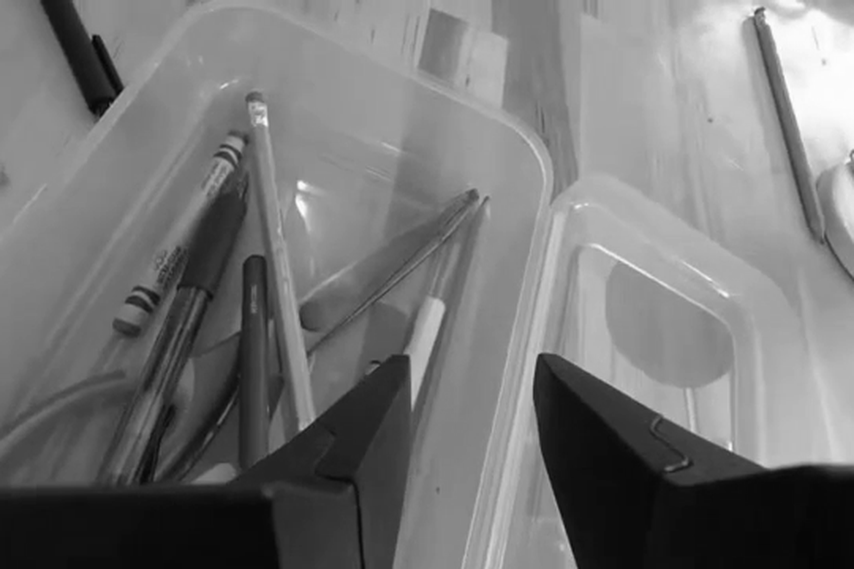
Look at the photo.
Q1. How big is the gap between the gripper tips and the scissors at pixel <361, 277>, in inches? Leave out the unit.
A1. 3.3

